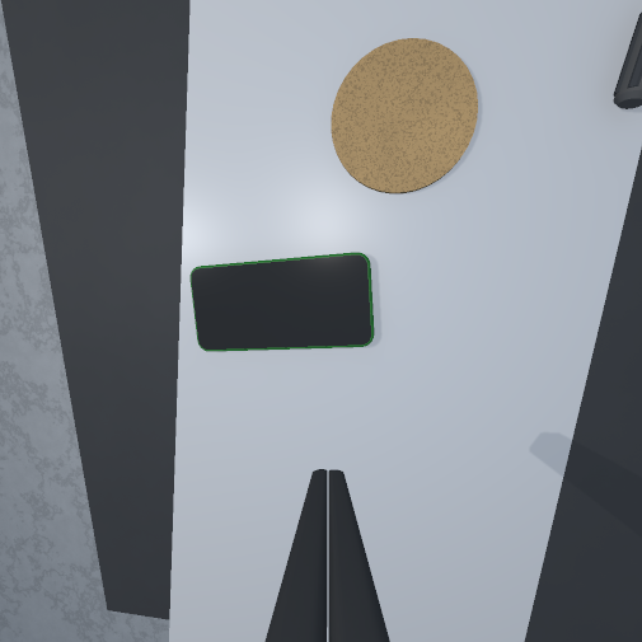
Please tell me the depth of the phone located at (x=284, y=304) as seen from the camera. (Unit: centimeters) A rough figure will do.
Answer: I'd say 26 cm.
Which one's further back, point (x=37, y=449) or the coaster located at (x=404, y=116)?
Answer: Probably point (x=37, y=449).
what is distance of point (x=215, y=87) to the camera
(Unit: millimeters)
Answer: Roughly 253 mm from the viewpoint.
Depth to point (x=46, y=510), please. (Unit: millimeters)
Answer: Maybe 1420 mm.
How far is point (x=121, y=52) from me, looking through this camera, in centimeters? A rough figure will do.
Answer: The camera is 26 cm from point (x=121, y=52).
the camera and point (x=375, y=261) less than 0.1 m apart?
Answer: No.
